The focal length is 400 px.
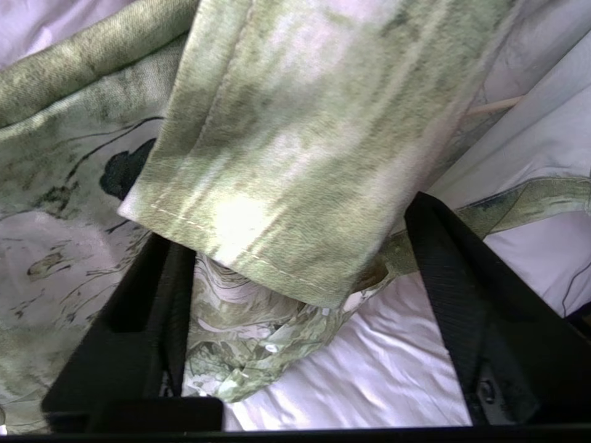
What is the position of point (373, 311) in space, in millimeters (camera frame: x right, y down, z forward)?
(138, 161, 719)

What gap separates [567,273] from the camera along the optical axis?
3.736 ft

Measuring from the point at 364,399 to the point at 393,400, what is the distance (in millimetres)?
50

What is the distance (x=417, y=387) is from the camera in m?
0.661

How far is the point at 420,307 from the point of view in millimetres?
760

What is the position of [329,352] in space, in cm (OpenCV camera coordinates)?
(5.3, 21.2, 64.2)

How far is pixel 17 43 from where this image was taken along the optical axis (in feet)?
2.202

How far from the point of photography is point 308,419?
1.895ft

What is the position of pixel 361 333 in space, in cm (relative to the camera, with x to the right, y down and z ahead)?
(11.1, 19.2, 68.6)

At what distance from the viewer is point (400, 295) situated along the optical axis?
2.500ft

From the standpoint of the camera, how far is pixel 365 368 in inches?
25.71

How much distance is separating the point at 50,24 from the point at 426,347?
2.932ft

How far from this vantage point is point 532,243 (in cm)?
114.2

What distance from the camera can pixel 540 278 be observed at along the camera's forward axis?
1.158 m
